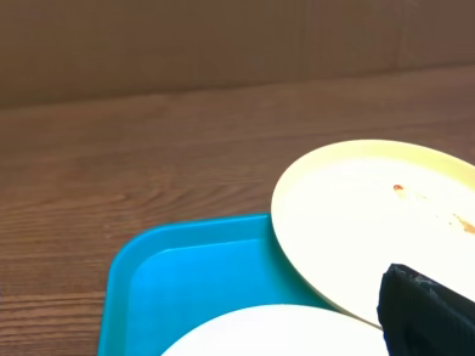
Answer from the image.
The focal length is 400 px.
1. Does the yellow-green plate at (413, 226) sit on the left-hand side of the gripper in this picture?
no
2. What forward distance along the gripper's axis separates the fingertips from the yellow-green plate at (413, 226)? (in centimetres) Number only.
17.8
3. how far forward along the tool axis is the tray at (187, 275) relative to the finger tips
(in centimetres) Number only.
15.7
